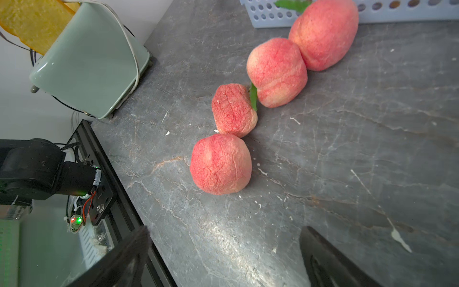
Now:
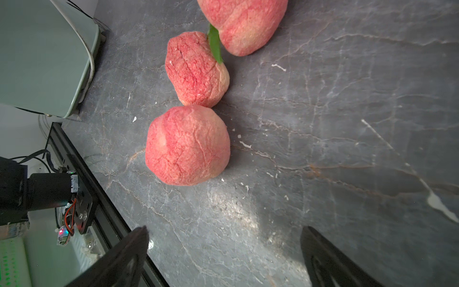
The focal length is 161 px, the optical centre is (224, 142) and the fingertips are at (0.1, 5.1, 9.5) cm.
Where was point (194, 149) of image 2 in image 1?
[231, 167]
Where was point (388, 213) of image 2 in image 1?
[364, 239]
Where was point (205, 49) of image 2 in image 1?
[244, 98]
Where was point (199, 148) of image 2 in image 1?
[234, 166]
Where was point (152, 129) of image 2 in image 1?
[200, 146]
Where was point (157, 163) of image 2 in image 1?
[201, 172]
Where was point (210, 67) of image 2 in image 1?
[246, 111]
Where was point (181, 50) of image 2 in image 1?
[227, 95]
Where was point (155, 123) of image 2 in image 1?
[203, 142]
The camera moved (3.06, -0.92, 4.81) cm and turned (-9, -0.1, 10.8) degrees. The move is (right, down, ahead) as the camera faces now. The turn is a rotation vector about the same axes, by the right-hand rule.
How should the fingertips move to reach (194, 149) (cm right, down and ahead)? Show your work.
Match in image 1: (231, 167)
Lens distortion: small
Corrected for the turn = (231, 167) rotated by (9, 0.1, -10.8) degrees = (233, 140)
Shift in x = 233 - 194 = 39 px
Pixels from centre = 233 - 224 = 9 px
Depth = (focal length * move right - pixels from centre * move ahead) / shift = (161 * 3.06 - 9 * 4.81) / 39 = (492.66 - 43.29) / 39 = 449.37 / 39 = 11.5 cm
Right of the camera = (x - centre x) * depth / focal length = (194 - 224) * 11.5 / 161 = -2.1 cm
Down from the camera = (y - centre y) * depth / focal length = (149 - 142) * 11.5 / 161 = 0.5 cm
Offset = (right, down, depth) - fingertips = (-2.1, 0.5, 11.5) - (0.1, 5.1, 9.5) = (-2.2, -4.6, 2.0) cm
If I closed now, would that point be between the fingertips? no
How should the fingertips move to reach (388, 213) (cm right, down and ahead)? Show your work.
Match in image 1: (364, 239)
Lens distortion: small, but non-square pixels can throw off triangulation
Depth by eye ~ 10.0 cm
Right of the camera ~ 10.2 cm
Down from the camera ~ 4.1 cm
Offset = (right, down, depth) - fingertips = (10.2, 4.1, 10.0) - (0.1, 5.1, 9.5) = (10.1, -1.0, 0.5) cm
If I closed now, would that point be between the fingertips? no
